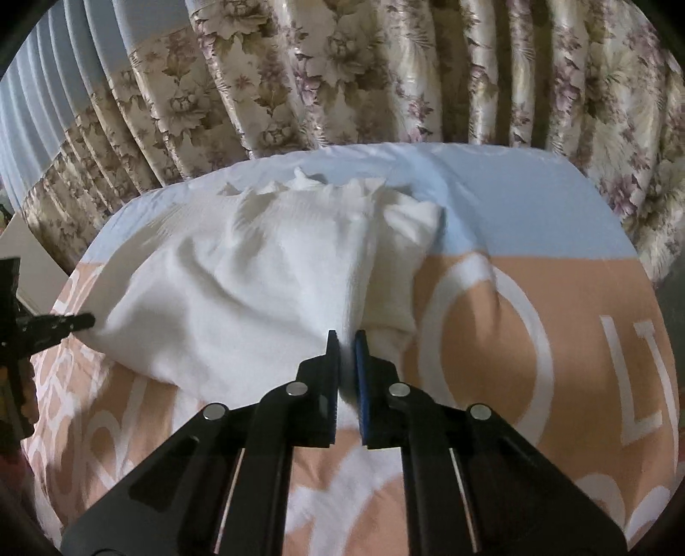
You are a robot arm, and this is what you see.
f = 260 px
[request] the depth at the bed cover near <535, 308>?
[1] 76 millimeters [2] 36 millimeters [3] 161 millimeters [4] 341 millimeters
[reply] [3] 161 millimeters
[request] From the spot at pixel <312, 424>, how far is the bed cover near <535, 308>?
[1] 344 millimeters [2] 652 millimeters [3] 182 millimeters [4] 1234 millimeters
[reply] [3] 182 millimeters
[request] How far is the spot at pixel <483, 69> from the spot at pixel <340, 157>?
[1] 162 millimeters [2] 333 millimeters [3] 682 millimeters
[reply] [2] 333 millimeters
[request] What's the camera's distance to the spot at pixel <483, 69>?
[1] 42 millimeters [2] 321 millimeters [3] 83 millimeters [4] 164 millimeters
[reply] [2] 321 millimeters
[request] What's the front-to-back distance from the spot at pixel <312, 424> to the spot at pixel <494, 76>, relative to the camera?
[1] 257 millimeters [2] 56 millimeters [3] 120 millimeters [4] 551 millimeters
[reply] [1] 257 millimeters
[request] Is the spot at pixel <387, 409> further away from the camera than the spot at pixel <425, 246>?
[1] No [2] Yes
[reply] [1] No
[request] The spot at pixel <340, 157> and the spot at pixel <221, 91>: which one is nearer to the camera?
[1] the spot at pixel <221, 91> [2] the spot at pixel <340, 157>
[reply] [2] the spot at pixel <340, 157>
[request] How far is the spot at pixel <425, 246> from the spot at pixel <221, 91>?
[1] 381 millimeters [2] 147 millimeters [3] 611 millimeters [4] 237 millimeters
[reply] [3] 611 millimeters
